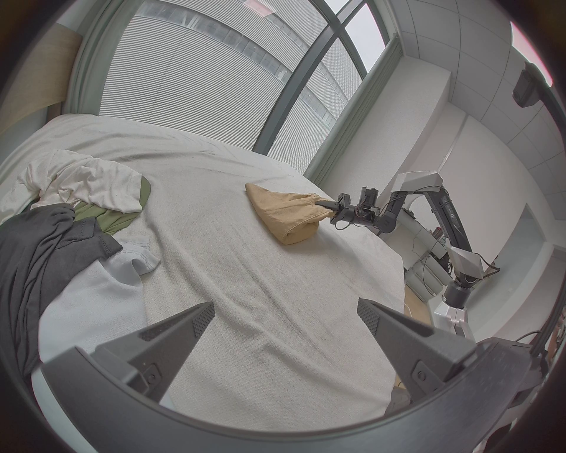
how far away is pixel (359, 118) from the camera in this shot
1585 millimetres

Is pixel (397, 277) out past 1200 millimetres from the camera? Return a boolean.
false

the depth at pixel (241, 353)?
146 millimetres

